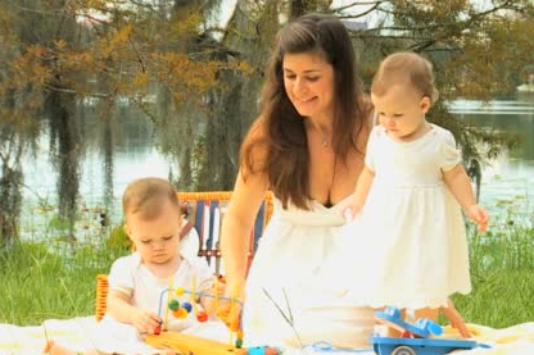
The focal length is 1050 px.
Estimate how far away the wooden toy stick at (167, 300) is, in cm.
343.0
